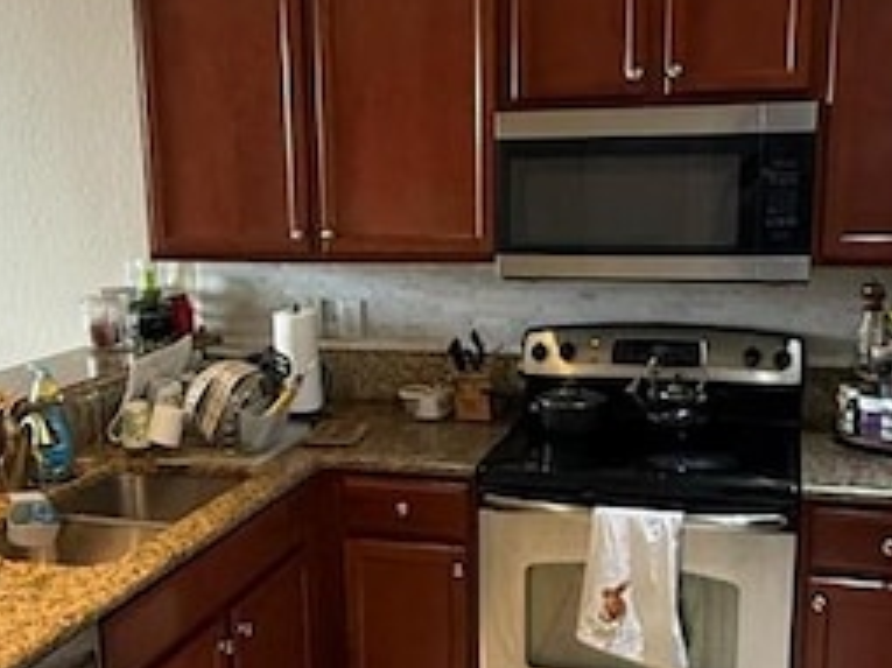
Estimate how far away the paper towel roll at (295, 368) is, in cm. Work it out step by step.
Edges: (294, 304), (300, 417)
Real size ≈ 31.5 cm
Apparent size = √((300 - 294)² + (417 - 304)²) = 113 px
Focal length ≈ 1180 px
Distance from the camera = focal length · real size / apparent size = 1180 · 31.5 / 113 = 328.9 cm
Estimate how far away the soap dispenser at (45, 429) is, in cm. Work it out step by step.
Edges: (33, 374), (56, 484)
Real size ≈ 26.1 cm
Apparent size = √((56 - 33)² + (484 - 374)²) = 112 px
Distance from the camera = focal length · real size / apparent size = 1180 · 26.1 / 112 = 275.0 cm
